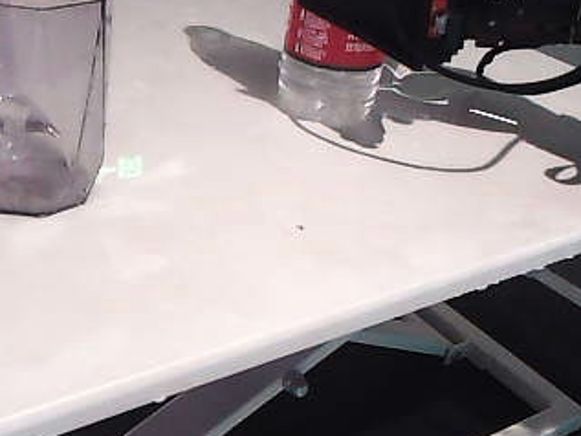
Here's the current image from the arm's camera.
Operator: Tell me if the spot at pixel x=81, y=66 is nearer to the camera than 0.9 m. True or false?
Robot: True.
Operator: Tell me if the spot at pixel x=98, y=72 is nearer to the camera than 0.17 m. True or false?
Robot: False.
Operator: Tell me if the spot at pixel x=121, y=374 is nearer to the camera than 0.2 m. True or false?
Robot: False.
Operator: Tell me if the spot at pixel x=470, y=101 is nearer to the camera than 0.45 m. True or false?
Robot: False.
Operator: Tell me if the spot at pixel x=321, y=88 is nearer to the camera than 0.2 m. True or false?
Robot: False.
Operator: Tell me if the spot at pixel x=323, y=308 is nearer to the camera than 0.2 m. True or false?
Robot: False.
